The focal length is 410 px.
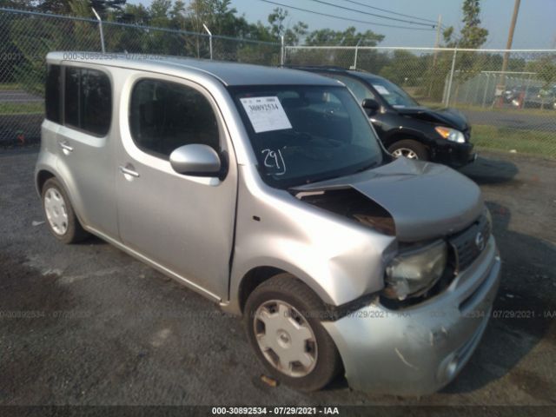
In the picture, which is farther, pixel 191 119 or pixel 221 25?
pixel 221 25

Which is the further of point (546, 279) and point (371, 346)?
point (546, 279)

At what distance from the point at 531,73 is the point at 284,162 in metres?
11.9

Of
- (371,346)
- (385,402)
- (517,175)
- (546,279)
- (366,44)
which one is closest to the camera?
(371,346)

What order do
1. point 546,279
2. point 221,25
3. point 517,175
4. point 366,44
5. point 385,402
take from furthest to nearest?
point 366,44 > point 221,25 > point 517,175 > point 546,279 > point 385,402

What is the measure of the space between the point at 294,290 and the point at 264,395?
70cm

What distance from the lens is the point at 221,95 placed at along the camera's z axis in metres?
2.59

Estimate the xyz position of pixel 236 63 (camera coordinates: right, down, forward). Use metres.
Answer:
(-0.34, -1.20, 3.37)

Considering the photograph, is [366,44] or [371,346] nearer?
[371,346]

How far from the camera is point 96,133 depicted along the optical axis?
11.2 ft

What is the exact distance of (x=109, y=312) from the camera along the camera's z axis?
316cm

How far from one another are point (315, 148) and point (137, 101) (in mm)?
1407

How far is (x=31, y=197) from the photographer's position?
18.5 ft

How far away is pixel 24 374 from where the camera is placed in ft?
8.20

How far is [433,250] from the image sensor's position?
2.16 metres

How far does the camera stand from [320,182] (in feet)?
8.57

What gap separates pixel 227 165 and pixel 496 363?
2.23 meters

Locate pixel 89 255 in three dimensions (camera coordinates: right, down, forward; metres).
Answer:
(-1.87, 0.47, 4.04)

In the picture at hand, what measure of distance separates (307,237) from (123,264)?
2.43 meters

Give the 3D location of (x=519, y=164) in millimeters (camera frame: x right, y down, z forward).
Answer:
(5244, -954, 8820)

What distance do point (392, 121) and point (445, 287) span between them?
5.16 meters

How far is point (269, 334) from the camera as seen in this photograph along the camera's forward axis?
8.05 ft

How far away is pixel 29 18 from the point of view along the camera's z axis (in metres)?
8.80
